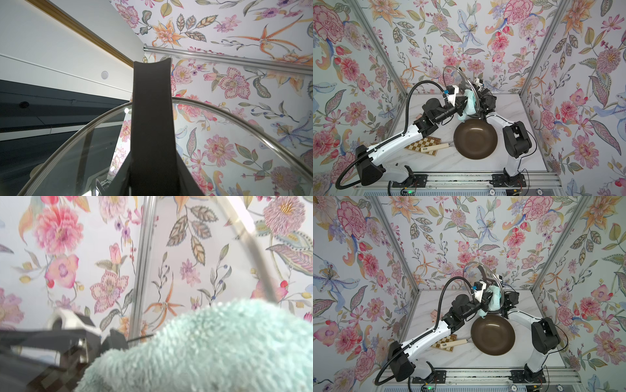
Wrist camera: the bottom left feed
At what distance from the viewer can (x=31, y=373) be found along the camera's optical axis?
10.8 cm

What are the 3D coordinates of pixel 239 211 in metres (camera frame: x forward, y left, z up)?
(0.563, -0.250, 0.229)

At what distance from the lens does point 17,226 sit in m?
0.448

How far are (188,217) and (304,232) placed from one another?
34.5cm

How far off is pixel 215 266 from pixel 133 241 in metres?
0.325

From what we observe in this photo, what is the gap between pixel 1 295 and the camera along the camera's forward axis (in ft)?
1.499

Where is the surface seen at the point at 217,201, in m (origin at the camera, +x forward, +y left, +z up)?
(0.599, -0.193, 0.272)

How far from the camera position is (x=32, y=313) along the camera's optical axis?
0.521 m

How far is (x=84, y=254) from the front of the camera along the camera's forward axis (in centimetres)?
59.8

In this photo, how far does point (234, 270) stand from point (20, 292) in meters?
0.599

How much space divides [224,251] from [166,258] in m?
0.224

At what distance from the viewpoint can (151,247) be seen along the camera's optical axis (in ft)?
2.527

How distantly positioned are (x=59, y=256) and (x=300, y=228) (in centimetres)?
64.8

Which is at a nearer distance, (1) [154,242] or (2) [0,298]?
(2) [0,298]

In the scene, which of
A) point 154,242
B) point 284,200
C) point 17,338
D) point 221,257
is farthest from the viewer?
point 154,242

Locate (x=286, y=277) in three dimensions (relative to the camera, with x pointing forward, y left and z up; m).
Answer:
(0.506, -0.365, 0.043)

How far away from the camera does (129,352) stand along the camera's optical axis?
0.258 ft

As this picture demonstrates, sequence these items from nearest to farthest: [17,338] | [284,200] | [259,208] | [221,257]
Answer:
1. [17,338]
2. [284,200]
3. [259,208]
4. [221,257]

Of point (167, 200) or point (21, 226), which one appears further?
point (167, 200)

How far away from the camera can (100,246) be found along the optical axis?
0.634m

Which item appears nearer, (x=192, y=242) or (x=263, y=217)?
(x=263, y=217)

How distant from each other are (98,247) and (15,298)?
0.266 metres

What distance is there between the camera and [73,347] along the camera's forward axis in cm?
14.3
